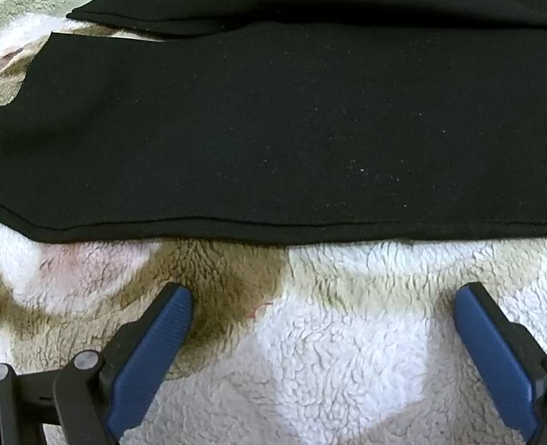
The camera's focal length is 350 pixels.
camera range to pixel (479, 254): 4.4in
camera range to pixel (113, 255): 5.4in
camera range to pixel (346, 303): 4.4in
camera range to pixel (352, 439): 3.4in
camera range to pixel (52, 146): 6.6in
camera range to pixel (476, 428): 3.1in
